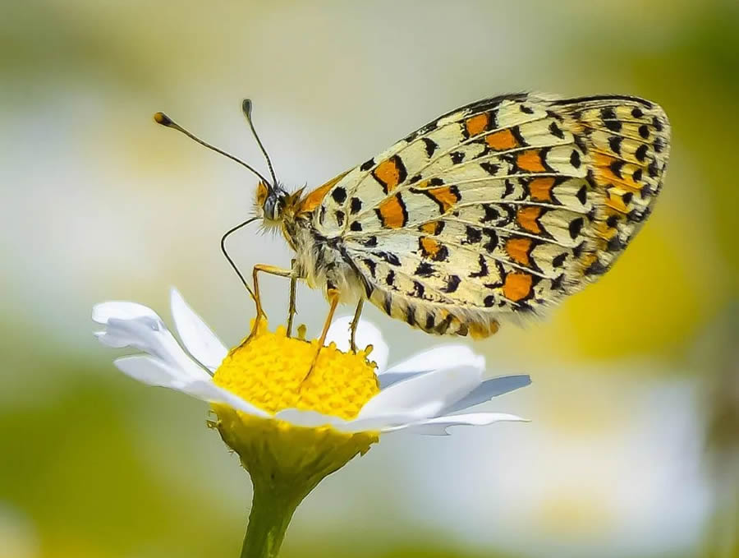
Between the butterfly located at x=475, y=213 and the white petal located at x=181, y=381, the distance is 2.5 centimetres.
